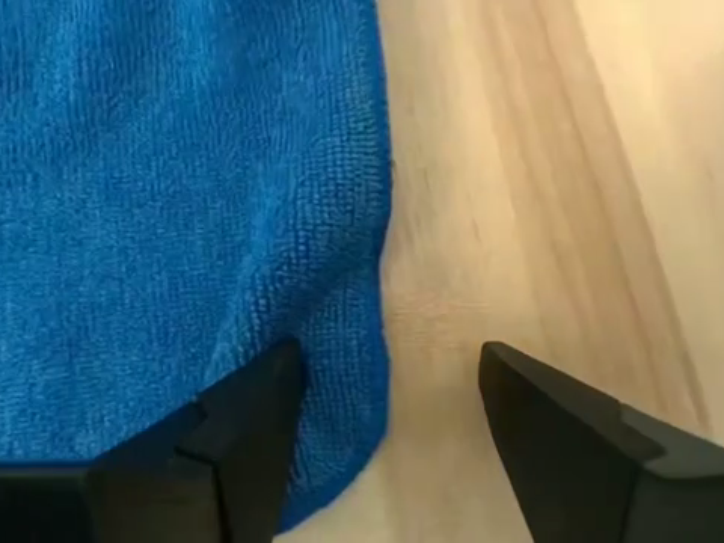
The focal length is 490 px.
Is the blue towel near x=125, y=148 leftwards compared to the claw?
Yes
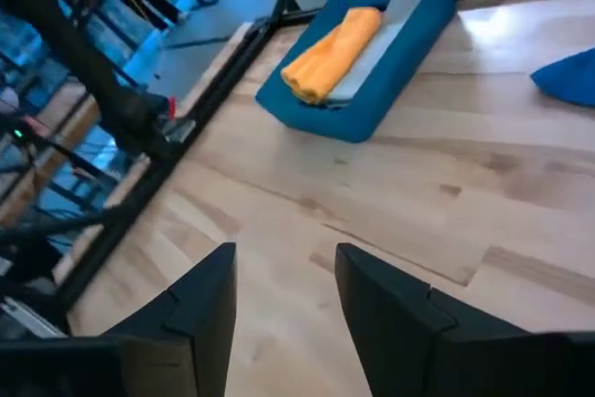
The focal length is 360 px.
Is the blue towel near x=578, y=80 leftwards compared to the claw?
No
